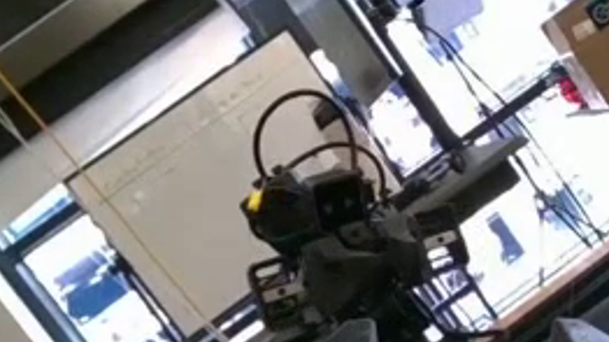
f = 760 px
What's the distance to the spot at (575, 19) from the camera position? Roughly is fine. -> 2.3 m from the camera.
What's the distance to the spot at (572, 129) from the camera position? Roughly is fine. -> 3.6 m from the camera.
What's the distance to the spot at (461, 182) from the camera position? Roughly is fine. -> 1.2 m from the camera.
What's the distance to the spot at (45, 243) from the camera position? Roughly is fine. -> 3.8 m from the camera.
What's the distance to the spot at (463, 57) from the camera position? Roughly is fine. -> 3.7 m from the camera.
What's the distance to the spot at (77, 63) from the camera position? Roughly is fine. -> 3.8 m from the camera.
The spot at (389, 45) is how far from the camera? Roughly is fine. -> Around 1.4 m.
